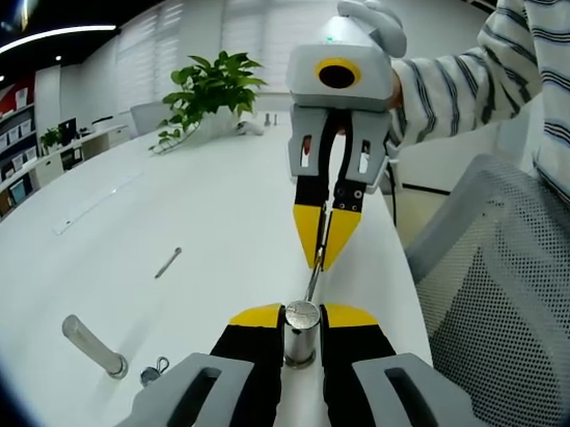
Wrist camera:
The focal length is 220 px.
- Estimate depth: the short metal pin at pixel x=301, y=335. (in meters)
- roughly 0.114 m
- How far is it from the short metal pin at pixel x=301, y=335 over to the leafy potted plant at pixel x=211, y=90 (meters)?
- roughly 0.835 m
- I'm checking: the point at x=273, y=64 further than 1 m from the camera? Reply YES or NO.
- YES
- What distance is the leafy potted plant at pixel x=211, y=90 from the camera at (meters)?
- roughly 0.695 m
